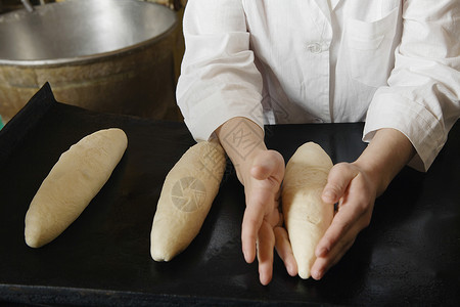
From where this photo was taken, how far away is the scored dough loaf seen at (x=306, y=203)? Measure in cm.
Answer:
The depth is 94.3 cm.
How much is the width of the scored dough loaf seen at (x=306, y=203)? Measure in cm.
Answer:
About 7.8 cm.
